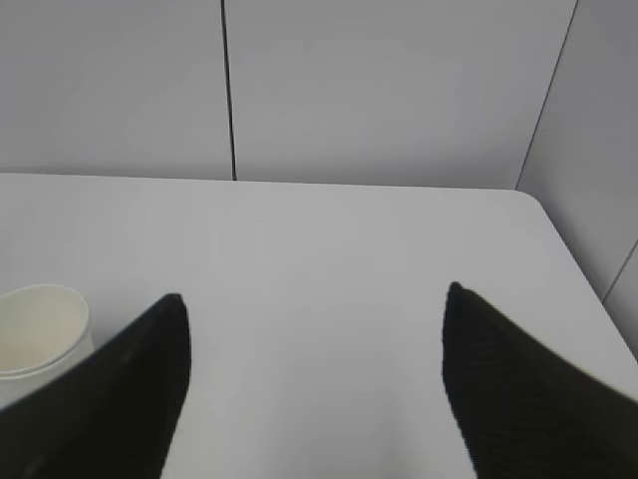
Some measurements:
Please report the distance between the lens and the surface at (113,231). approx. 52.3 cm
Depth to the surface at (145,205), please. approx. 56.3 cm
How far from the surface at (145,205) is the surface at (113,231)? approx. 5.3 cm
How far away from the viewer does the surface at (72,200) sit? approx. 56.2 cm
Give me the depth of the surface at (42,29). approx. 52.0 cm
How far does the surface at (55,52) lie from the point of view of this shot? approx. 53.4 cm
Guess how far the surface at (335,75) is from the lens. approx. 57.0 cm
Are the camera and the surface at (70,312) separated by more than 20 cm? yes
